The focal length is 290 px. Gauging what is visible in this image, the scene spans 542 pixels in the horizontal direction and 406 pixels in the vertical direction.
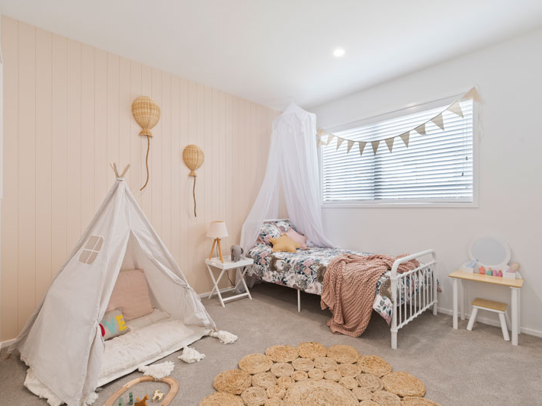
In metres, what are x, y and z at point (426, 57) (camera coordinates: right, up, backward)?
(1.71, 1.60, -3.15)

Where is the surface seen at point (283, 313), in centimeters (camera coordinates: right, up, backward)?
(15, -124, -325)

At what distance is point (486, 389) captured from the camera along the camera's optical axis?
1.86 meters

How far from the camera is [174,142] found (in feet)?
11.8

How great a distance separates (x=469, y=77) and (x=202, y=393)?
12.5 feet

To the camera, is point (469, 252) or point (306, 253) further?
point (306, 253)

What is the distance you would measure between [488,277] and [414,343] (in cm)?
97

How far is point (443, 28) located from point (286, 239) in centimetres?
281

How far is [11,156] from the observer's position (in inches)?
100

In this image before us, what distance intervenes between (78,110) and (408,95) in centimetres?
367

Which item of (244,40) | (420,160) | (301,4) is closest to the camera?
(301,4)

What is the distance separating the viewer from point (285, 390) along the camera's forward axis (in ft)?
6.19

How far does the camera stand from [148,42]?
2.90 meters

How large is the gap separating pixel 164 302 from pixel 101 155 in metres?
1.63

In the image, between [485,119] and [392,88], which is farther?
[392,88]

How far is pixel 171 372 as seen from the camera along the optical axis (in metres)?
2.12

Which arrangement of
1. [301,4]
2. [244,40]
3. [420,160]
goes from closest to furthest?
[301,4] → [244,40] → [420,160]

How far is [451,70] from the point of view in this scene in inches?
125

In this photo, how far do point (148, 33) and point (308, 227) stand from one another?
9.70 feet

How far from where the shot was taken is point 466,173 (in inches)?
121

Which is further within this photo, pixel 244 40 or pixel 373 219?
pixel 373 219

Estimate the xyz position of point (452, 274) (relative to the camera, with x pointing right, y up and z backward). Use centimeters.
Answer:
(179, -71, -282)

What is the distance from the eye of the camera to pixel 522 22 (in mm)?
2548
